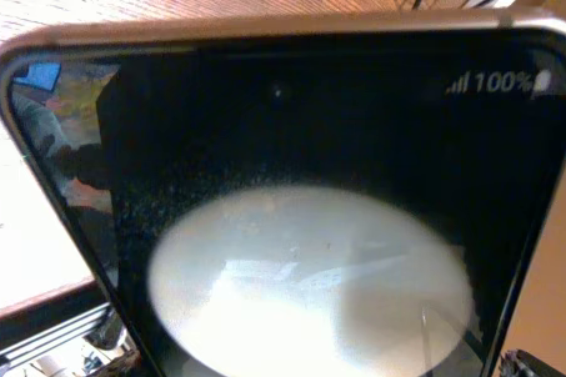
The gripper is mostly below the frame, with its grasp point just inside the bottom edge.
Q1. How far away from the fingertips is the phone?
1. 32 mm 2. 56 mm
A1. 2. 56 mm

